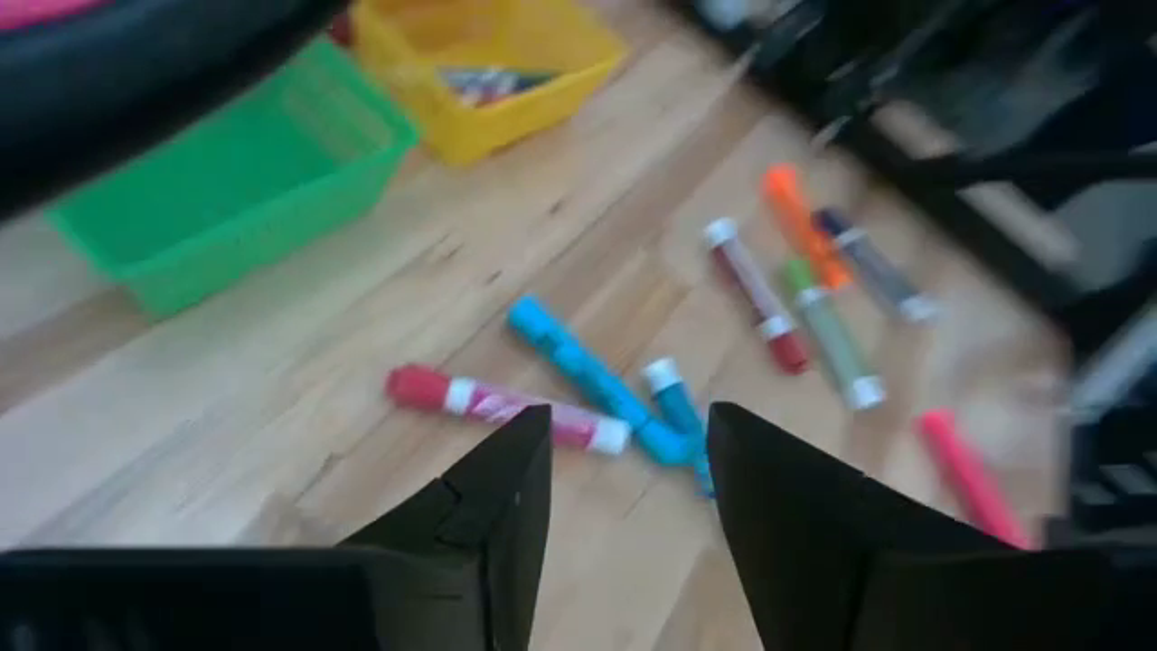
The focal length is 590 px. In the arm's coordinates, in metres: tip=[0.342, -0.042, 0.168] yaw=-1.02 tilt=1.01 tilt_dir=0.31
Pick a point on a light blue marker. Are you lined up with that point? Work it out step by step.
Light blue marker: at (669, 445)
Going straight down, the gripper lands at: (452, 606)
Gap right in the picture ~ 0.100 m
Gap up in the picture ~ 0.083 m
Picture right, in the arm's axes = (cos(yaw), sin(yaw)) = (cos(-1.02), sin(-1.02)) = (0.523, -0.852)
Picture up, in the arm's axes = (-sin(yaw), cos(yaw)) = (0.852, 0.523)
Move = gap right * picture right + gap up * picture up = 0.100 * (0.523, -0.852) + 0.083 * (0.852, 0.523) = (0.123, -0.042) m
New position = tip + move = (0.342, -0.042) + (0.123, -0.042) = (0.465, -0.084) m
Distance to move = sqrt(0.123**2 + (-0.042)**2) = 0.130 m
Lined up (within 0.02 m)? 0.130 >= 0.02, so no
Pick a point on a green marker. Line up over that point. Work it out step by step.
Green marker: at (861, 387)
Going straight down, the gripper lands at: (452, 606)
Gap right in the picture ~ 0.252 m
Gap up in the picture ~ 0.150 m
Picture right, in the arm's axes = (cos(yaw), sin(yaw)) = (cos(-1.02), sin(-1.02)) = (0.523, -0.852)
Picture up, in the arm's axes = (-sin(yaw), cos(yaw)) = (0.852, 0.523)
Move = gap right * picture right + gap up * picture up = 0.252 * (0.523, -0.852) + 0.150 * (0.852, 0.523) = (0.260, -0.136) m
New position = tip + move = (0.342, -0.042) + (0.260, -0.136) = (0.602, -0.178) m
Distance to move = sqrt(0.260**2 + (-0.136)**2) = 0.293 m
Lined up before the move (within 0.02 m)? 0.293 >= 0.02, so no
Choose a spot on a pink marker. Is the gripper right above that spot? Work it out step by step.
Pink marker: at (420, 387)
Going straight down, the gripper lands at: (452, 606)
Gap right in the picture ~ -0.031 m
Gap up in the picture ~ 0.089 m
Picture right, in the arm's axes = (cos(yaw), sin(yaw)) = (cos(-1.02), sin(-1.02)) = (0.523, -0.852)
Picture up, in the arm's axes = (-sin(yaw), cos(yaw)) = (0.852, 0.523)
Move = gap right * picture right + gap up * picture up = -0.031 * (0.523, -0.852) + 0.089 * (0.852, 0.523) = (0.060, 0.073) m
New position = tip + move = (0.342, -0.042) + (0.060, 0.073) = (0.402, 0.031) m
Distance to move = sqrt(0.060**2 + 0.073**2) = 0.094 m
Lined up (within 0.02 m)? 0.094 >= 0.02, so no
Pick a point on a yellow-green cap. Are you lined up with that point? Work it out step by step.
Yellow-green cap: at (798, 272)
Going straight down, the gripper lands at: (452, 606)
Gap right in the picture ~ 0.220 m
Gap up in the picture ~ 0.240 m
Picture right, in the arm's axes = (cos(yaw), sin(yaw)) = (cos(-1.02), sin(-1.02)) = (0.523, -0.852)
Picture up, in the arm's axes = (-sin(yaw), cos(yaw)) = (0.852, 0.523)
Move = gap right * picture right + gap up * picture up = 0.220 * (0.523, -0.852) + 0.240 * (0.852, 0.523) = (0.320, -0.062) m
New position = tip + move = (0.342, -0.042) + (0.320, -0.062) = (0.662, -0.104) m
Distance to move = sqrt(0.320**2 + (-0.062)**2) = 0.326 m
Lined up (within 0.02 m)? 0.326 >= 0.02, so no
